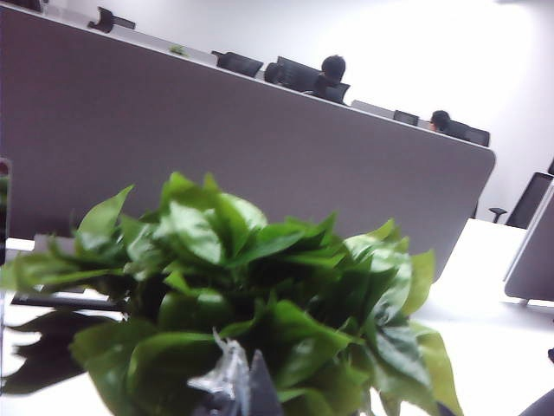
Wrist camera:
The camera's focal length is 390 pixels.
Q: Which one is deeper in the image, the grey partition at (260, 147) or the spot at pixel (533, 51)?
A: spot at pixel (533, 51)
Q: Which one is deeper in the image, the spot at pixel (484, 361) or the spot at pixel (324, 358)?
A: spot at pixel (484, 361)
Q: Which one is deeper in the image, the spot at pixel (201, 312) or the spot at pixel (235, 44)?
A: spot at pixel (235, 44)
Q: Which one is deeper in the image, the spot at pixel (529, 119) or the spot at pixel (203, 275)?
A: spot at pixel (529, 119)
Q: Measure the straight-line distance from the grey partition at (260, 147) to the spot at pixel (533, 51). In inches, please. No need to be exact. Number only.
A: 184
